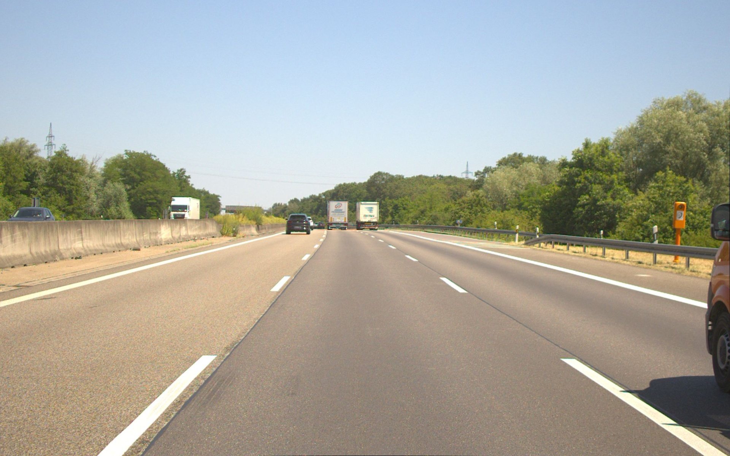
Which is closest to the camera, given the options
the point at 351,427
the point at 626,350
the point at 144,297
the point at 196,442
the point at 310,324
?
the point at 196,442

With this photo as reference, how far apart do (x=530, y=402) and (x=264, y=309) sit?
9.66 meters

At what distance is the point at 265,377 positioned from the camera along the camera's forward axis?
11.8m

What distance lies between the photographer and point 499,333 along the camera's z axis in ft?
53.8

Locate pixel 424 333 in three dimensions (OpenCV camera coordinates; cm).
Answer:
(77, 136, 1623)

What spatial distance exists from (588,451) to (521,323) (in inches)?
381

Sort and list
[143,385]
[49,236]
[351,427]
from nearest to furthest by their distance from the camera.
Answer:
1. [351,427]
2. [143,385]
3. [49,236]

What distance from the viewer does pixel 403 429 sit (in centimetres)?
908

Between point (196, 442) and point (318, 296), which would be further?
point (318, 296)

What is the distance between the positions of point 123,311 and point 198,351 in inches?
208

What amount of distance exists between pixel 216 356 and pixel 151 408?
358cm

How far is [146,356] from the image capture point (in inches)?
524

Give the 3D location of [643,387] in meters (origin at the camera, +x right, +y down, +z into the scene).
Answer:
(2.47, 1.43, 11.46)

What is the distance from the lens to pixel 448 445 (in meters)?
8.46

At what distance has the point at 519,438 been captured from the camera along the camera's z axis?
882 centimetres

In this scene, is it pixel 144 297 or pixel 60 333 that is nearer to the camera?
pixel 60 333

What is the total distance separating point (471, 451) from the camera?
27.1 feet

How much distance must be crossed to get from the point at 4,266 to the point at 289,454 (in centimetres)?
2396

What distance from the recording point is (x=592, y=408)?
10.2m

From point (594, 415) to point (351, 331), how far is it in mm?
7118

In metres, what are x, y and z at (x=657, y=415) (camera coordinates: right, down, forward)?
(2.23, 1.45, 9.87)

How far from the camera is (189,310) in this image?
1917 centimetres

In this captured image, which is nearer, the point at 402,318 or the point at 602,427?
the point at 602,427
